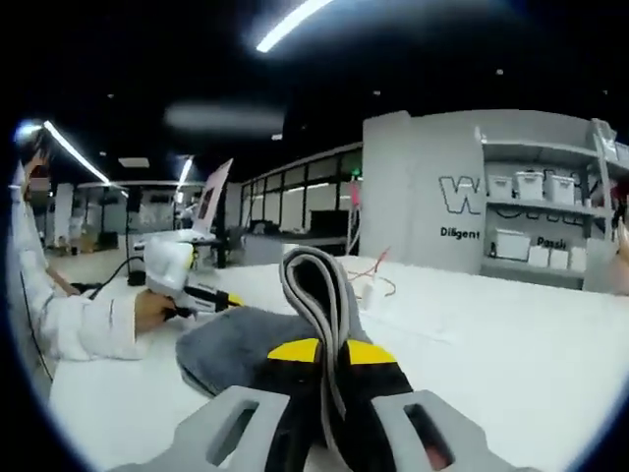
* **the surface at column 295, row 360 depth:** 0.085 m.
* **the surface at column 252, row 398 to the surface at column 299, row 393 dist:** 0.019 m.
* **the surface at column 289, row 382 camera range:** 0.070 m.
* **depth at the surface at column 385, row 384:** 0.066 m.
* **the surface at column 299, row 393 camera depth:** 0.064 m.
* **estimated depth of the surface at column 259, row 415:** 0.046 m.
